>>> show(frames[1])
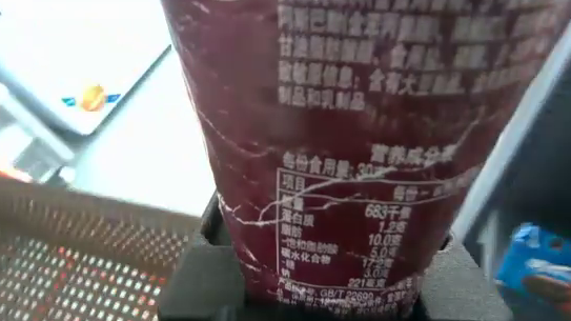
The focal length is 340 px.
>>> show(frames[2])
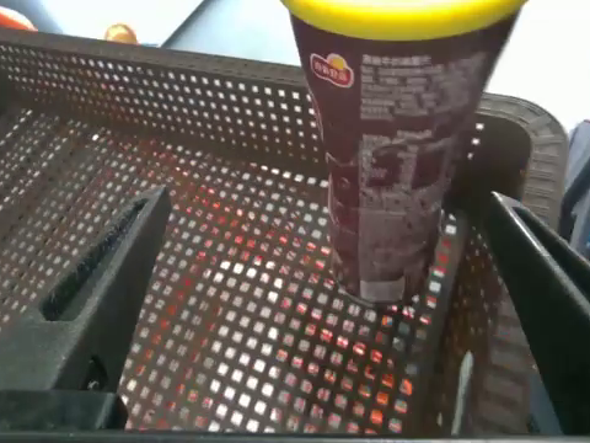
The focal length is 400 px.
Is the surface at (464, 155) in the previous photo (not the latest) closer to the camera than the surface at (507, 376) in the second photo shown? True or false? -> True
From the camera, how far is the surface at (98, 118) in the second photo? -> Roughly 35.3cm
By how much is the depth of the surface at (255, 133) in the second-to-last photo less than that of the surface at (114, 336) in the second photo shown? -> 4.4cm
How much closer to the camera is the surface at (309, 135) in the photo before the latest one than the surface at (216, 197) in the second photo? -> 27.3cm
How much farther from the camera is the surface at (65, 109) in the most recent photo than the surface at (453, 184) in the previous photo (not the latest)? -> 31.2cm
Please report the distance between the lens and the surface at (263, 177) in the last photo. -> Roughly 31.6cm
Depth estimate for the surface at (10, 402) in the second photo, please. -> Roughly 6.1cm
